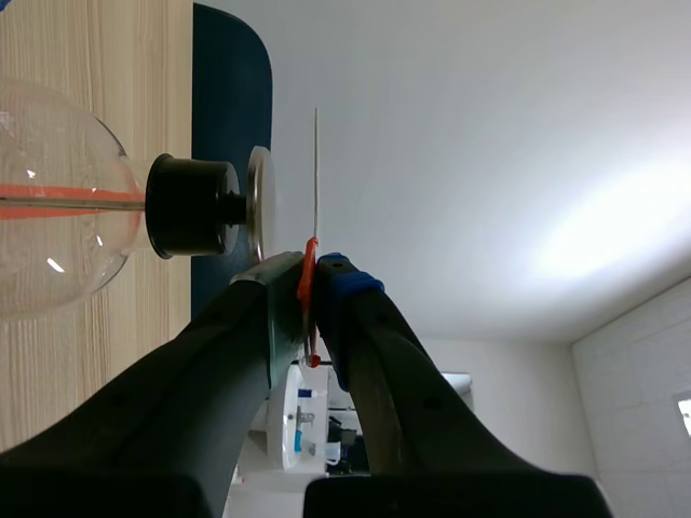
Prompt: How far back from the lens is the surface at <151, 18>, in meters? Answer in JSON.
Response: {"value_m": 0.381}

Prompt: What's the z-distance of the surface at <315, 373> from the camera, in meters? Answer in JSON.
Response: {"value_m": 2.542}

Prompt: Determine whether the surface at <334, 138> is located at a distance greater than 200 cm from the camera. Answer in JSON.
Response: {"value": false}

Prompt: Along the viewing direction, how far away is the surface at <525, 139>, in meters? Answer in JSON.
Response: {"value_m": 1.168}

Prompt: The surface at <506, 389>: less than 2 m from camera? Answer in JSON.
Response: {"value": false}

